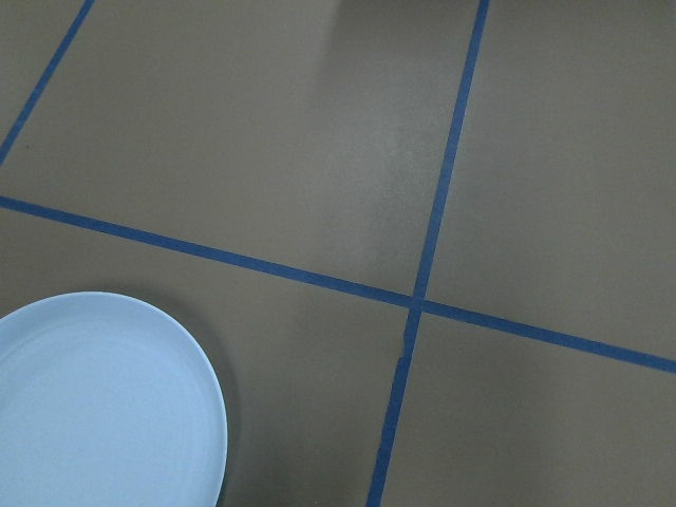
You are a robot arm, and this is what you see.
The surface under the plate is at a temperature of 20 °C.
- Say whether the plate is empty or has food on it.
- Empty.
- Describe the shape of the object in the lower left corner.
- It is round, with part of it cut off by the edge of the photo.
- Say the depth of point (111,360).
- 0.381 m
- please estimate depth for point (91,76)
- 0.476 m
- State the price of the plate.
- Can't tell from the photo.
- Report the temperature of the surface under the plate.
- The surface under the plate is at 20 °C.
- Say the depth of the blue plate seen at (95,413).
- 0.369 m
